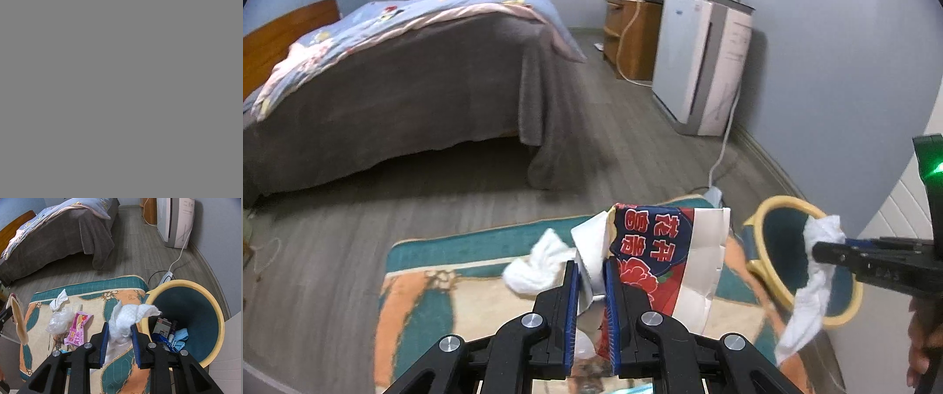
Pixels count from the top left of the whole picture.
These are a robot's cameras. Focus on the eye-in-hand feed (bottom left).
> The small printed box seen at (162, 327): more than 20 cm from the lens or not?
yes
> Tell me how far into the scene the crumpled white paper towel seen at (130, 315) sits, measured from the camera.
The depth is 11.2 cm.
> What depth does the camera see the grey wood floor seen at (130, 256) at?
About 79.1 cm from the camera.
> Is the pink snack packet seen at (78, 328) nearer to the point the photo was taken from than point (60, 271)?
yes
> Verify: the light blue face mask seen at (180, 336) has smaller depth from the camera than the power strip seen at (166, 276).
yes
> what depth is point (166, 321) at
Its depth is about 43.0 cm.
